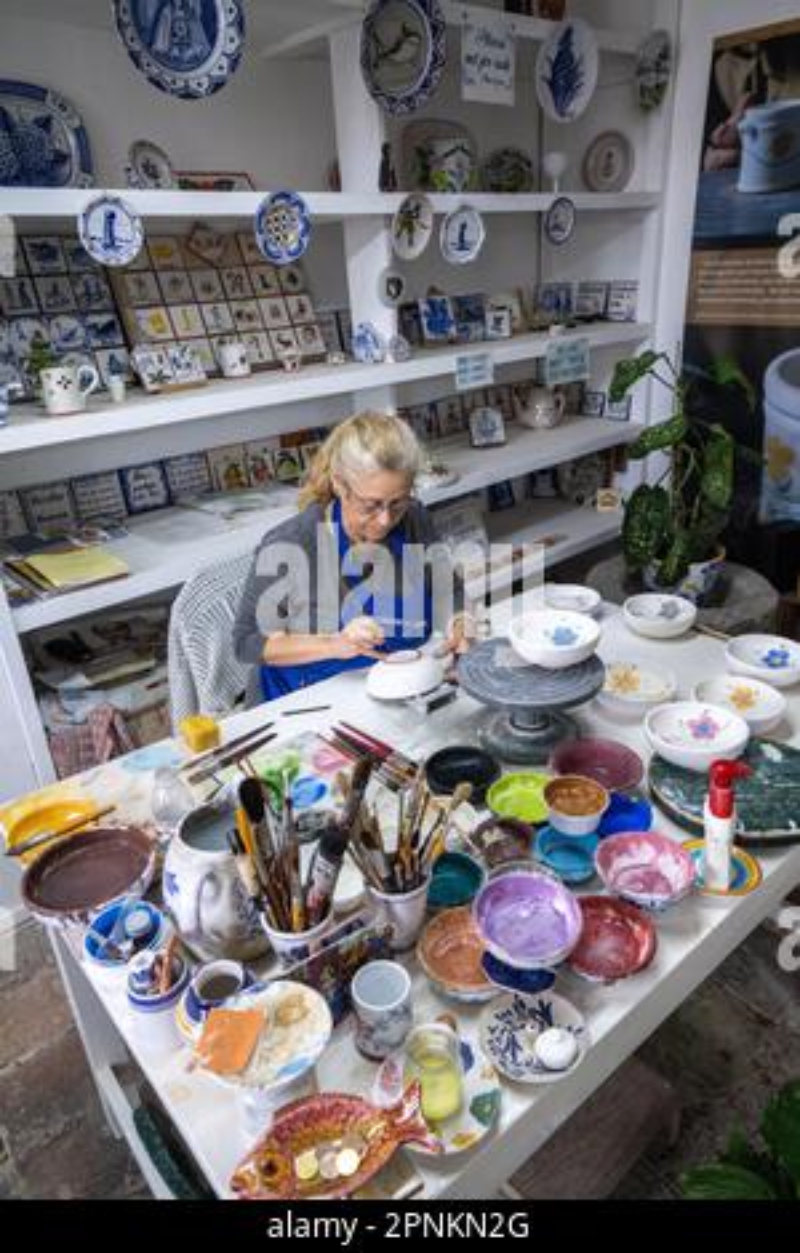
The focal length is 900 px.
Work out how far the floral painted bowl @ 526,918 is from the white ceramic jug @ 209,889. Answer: Approx. 398 millimetres
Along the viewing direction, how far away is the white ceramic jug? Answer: Approx. 1085 millimetres
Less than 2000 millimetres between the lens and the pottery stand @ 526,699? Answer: Yep
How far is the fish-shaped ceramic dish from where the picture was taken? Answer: Approx. 937 millimetres
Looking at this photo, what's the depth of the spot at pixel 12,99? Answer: Approx. 2070 millimetres
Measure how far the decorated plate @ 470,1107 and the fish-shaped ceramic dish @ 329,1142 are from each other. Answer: Approx. 156 millimetres
